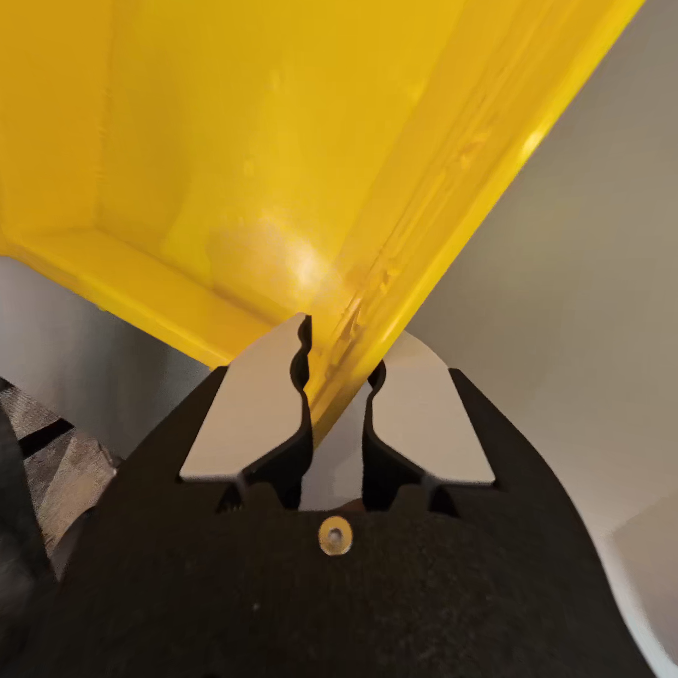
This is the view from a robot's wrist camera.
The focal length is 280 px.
Where along the depth axis is pixel (274, 167), counting from the camera in cm? Answer: 16.8cm.
Depth check: is pixel (438, 315) in front of pixel (463, 486) from the camera's point of view? Yes or no? Answer: No.
Find the depth of pixel (515, 445). Measure in cm. Answer: 7.0cm.
Which is the more distant of pixel (618, 204) and pixel (114, 127)? Answer: Pixel (114, 127).
Pixel (373, 291) is how far from the camera in cm? Answer: 11.7cm.
Tell me how far it is between pixel (438, 315) and pixel (515, 445). Measure in cm. Answer: 12.7cm.
How far is pixel (274, 167) located from pixel (114, 127) in cm? Answer: 10.8cm.
